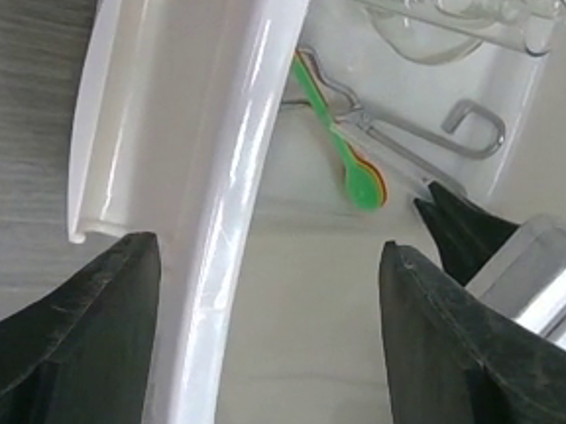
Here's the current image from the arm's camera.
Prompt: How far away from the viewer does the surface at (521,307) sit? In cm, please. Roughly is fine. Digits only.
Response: 17

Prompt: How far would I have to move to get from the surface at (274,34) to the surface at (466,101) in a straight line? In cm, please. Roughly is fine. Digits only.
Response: 31

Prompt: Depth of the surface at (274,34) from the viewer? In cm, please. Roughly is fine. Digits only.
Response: 17

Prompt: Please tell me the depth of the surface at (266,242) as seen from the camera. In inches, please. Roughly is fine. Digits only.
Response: 17

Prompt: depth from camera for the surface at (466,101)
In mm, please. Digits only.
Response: 458

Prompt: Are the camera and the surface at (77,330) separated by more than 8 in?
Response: No

